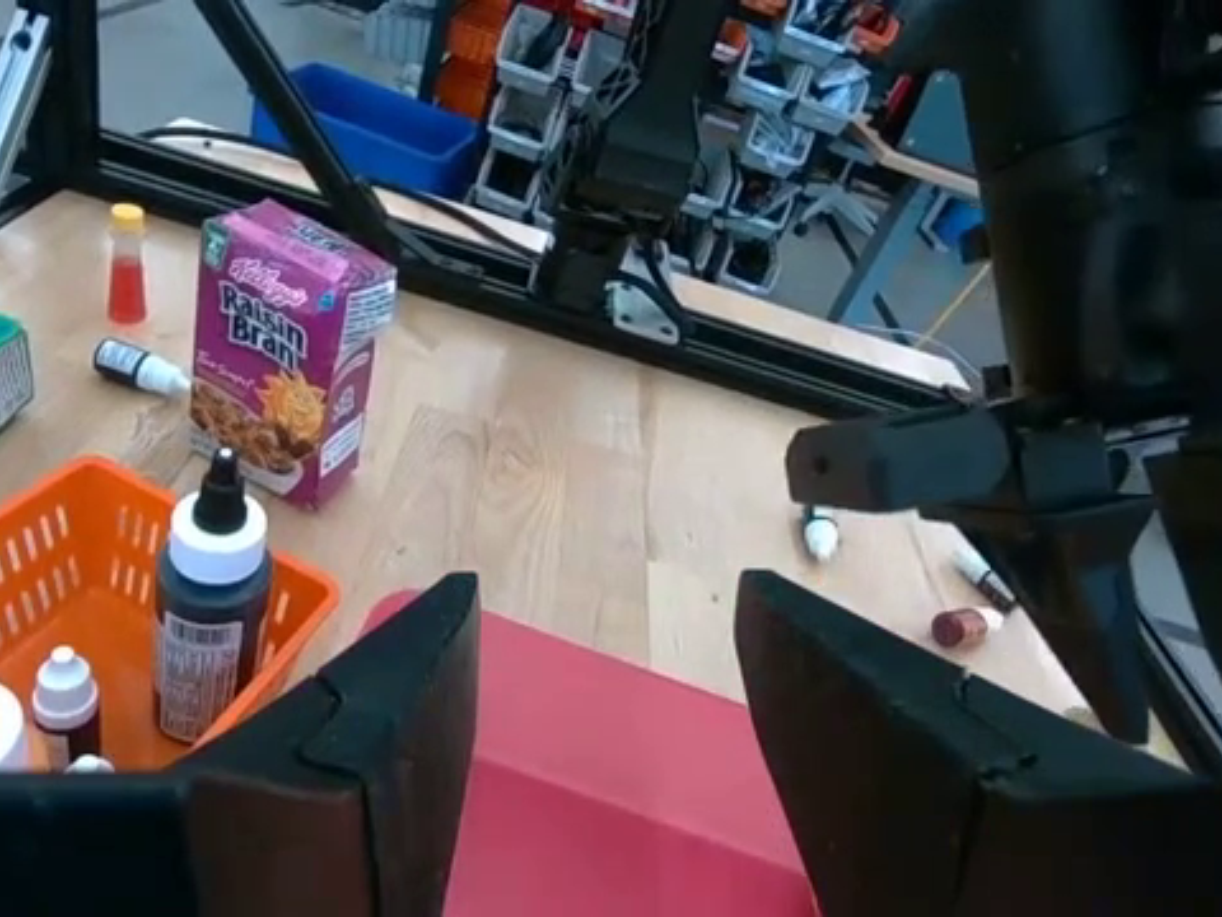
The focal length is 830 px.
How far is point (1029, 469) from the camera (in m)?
0.196
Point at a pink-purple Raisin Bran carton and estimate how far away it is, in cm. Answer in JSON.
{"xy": [299, 291], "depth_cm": 32.8}
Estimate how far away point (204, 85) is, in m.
2.834
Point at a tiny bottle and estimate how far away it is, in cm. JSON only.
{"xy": [212, 564], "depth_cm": 23.7}
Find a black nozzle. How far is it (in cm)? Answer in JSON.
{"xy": [220, 508], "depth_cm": 23.5}
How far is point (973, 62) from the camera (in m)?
0.216
